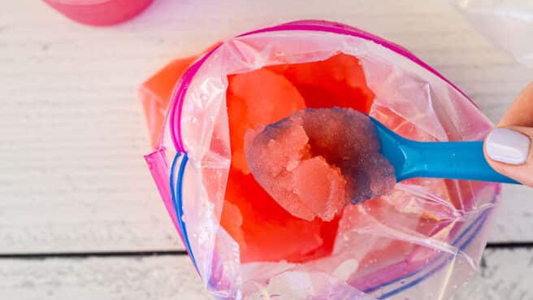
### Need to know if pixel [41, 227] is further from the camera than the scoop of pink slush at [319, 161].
Yes

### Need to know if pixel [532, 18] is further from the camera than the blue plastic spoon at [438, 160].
Yes

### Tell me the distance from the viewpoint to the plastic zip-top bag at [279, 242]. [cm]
36.9

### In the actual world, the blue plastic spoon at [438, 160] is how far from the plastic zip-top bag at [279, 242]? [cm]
7.4

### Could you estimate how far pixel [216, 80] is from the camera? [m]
0.362

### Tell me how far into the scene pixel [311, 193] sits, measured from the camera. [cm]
34.2

